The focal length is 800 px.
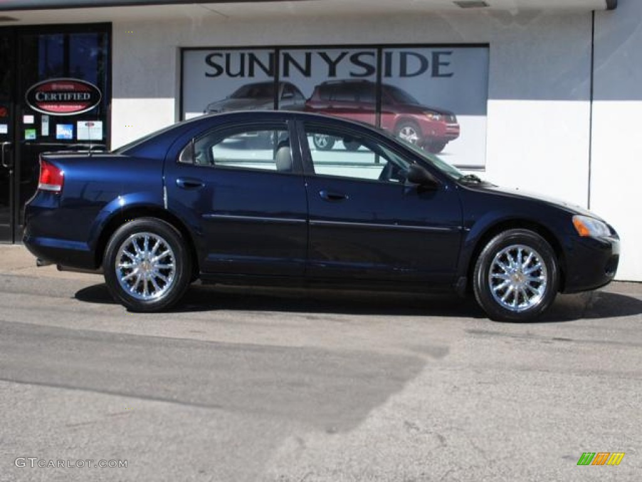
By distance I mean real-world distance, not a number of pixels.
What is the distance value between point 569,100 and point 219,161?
16.3 ft

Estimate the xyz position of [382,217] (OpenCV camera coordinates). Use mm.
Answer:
(528, -203, 6938)

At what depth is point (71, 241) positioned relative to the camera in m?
7.11

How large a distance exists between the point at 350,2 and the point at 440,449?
6908 mm

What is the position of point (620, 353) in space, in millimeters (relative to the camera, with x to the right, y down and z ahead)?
(2328, 868, 6234)

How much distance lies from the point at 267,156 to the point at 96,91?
17.6 feet

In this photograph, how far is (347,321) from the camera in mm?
7191

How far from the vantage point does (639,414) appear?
478 cm

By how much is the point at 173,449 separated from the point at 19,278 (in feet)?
18.5

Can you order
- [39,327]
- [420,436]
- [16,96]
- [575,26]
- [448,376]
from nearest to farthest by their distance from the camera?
[420,436] < [448,376] < [39,327] < [575,26] < [16,96]

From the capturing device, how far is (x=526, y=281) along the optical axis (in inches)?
277

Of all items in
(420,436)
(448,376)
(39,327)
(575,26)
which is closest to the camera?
(420,436)

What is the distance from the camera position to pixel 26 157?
1177cm

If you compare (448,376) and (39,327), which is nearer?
(448,376)

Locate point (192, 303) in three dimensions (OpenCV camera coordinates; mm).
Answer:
(-1266, 613, 7895)

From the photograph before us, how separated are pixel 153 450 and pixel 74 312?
11.5 feet

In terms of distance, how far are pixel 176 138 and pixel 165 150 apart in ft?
0.51

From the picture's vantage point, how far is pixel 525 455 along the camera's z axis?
163 inches

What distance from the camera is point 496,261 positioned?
22.8ft

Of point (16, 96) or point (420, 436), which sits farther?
point (16, 96)

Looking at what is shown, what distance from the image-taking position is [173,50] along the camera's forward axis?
1128cm

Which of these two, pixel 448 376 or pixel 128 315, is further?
pixel 128 315

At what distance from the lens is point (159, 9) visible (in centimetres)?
1042
